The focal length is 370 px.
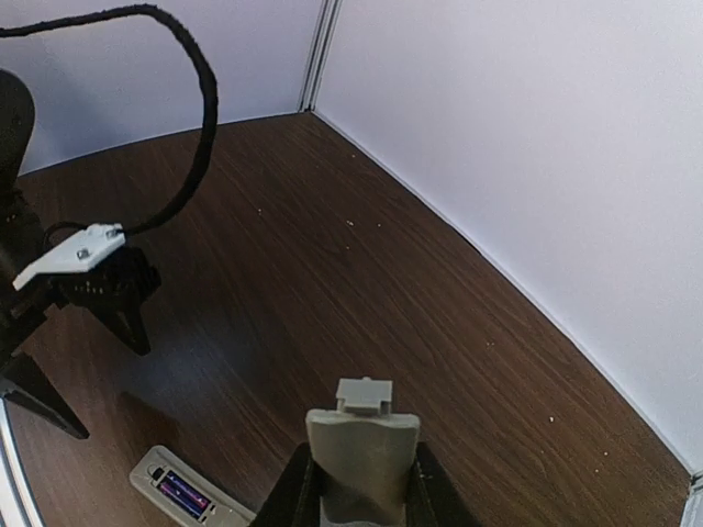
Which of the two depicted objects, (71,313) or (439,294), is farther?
(439,294)

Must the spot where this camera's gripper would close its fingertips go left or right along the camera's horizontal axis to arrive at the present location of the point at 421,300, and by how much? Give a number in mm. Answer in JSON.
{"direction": "right", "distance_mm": 87}

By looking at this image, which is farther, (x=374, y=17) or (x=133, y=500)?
(x=374, y=17)

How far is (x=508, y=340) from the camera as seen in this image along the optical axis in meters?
0.502

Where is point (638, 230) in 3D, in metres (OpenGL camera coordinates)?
(0.419, 0.047, -0.444)

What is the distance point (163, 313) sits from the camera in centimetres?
38.0

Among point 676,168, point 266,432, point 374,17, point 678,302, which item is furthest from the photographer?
point 374,17

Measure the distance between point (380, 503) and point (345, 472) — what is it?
1.4 cm

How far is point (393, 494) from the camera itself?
0.069 metres

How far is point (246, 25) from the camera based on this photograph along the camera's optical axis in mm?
615

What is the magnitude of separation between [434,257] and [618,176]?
0.318 meters

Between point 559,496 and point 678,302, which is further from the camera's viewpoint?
point 678,302

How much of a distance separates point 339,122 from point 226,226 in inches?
17.80

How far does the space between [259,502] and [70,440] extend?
0.626 feet

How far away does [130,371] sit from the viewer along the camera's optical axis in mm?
322

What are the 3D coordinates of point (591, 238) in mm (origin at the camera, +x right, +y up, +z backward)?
(369, 36, -507)

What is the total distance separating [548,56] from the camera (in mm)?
456

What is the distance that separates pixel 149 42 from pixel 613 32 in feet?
2.418

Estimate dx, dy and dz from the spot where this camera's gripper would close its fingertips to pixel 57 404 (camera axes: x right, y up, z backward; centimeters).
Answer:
(-18.5, -3.3, -7.3)

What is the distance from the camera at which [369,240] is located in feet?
1.851

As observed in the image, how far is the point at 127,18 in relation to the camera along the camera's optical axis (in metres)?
0.446

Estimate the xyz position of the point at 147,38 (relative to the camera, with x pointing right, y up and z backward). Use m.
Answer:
(-0.363, 0.386, -0.497)

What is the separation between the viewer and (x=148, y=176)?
0.528 metres

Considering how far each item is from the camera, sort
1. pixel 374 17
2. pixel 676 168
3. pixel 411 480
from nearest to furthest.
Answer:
pixel 411 480 → pixel 676 168 → pixel 374 17

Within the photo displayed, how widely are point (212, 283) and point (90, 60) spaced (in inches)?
17.72

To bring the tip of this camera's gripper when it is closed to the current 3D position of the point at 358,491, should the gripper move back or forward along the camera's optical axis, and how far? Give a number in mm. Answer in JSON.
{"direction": "back", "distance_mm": 17}

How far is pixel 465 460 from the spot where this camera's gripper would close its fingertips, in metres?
0.334
